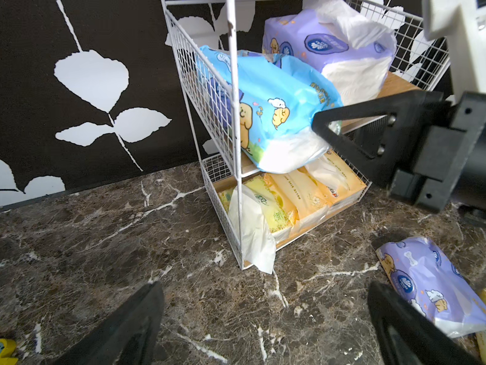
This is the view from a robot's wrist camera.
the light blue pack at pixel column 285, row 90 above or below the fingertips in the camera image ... above
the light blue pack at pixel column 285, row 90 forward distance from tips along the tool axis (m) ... 0.126
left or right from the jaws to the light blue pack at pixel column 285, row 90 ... right
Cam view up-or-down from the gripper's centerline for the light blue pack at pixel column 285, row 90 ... up
